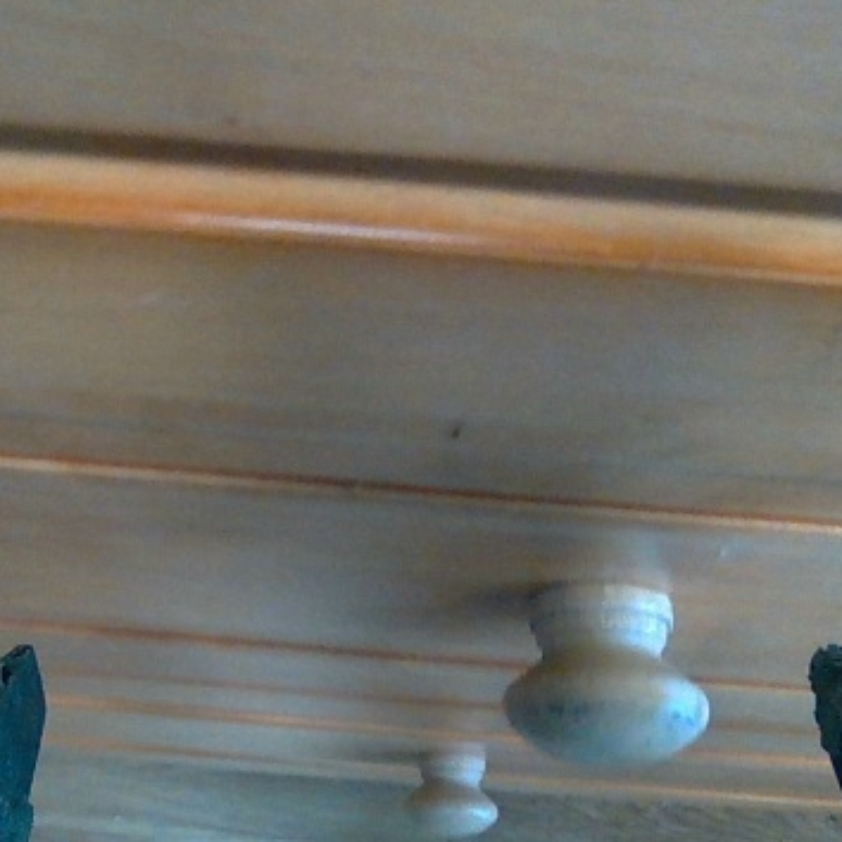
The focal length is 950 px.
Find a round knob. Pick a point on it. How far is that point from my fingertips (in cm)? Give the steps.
Where the fingertips would meet: at (411, 671), depth ≈ 10.0 cm
Round knob: at (602, 702), depth ≈ 10.8 cm
Ahead = object depth − fingertip depth = 10.8 − 10.0 = 0.8 cm
Right of the fingertips ≈ 2.2 cm
Down from the fingertips ≈ 0.5 cm
Distance = √(ahead² + right² + down²) = √(0.8² + 2.2² + 0.5²) = 2.4 cm
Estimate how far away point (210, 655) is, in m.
0.158
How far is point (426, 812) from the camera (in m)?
0.250
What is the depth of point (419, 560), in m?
0.110
